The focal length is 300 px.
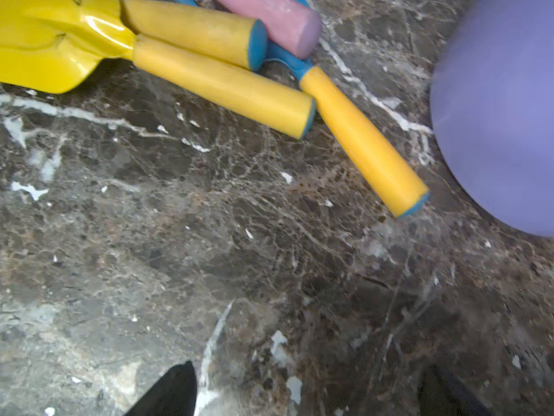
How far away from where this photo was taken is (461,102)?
0.16 meters

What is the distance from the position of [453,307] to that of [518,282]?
50 mm

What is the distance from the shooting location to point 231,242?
0.589 feet

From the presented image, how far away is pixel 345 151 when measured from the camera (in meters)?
0.18

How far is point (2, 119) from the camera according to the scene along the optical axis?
18.6 cm

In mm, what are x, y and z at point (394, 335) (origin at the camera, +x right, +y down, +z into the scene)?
(71, 71, 174)

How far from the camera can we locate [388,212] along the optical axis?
18.8cm

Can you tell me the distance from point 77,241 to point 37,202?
3.0 cm

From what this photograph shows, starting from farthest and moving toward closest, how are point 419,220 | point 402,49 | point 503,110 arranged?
point 402,49 > point 419,220 > point 503,110

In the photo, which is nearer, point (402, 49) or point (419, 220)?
point (419, 220)

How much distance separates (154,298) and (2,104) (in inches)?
5.43

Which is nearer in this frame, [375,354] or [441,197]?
[375,354]

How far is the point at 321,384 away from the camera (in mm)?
167

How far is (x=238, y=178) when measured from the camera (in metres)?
0.19

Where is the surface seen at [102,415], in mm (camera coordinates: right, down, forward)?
(-86, 97, 160)

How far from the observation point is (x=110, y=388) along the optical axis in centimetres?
16.3

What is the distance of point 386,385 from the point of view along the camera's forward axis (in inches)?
6.62

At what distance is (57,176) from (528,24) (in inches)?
9.70

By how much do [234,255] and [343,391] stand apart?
9.4cm

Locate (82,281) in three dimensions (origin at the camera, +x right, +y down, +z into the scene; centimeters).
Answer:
(-10.3, 3.7, 17.2)

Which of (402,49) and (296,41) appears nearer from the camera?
(296,41)

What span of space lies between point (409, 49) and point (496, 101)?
0.09m

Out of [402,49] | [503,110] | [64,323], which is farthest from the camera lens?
[402,49]
